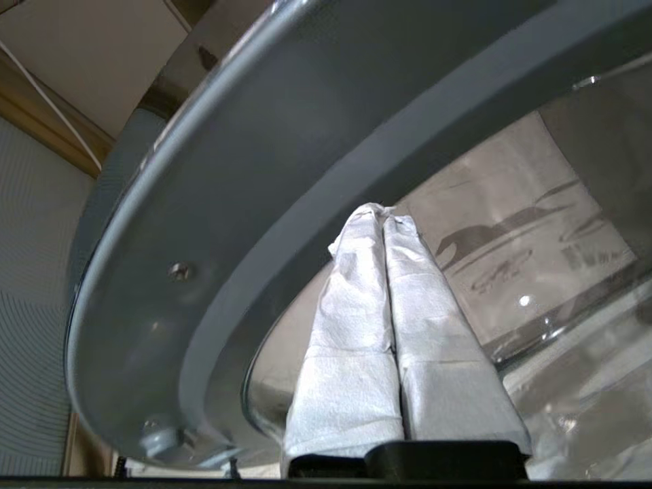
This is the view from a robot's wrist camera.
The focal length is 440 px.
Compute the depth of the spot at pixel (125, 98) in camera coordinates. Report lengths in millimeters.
1404 mm
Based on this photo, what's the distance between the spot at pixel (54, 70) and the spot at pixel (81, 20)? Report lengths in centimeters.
20.5 cm
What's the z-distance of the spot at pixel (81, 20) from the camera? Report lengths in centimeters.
117.0 cm
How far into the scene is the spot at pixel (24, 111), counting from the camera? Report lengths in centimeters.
133.7 cm
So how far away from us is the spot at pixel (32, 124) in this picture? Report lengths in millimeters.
1352 mm
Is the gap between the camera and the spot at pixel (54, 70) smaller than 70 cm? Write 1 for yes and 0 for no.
0
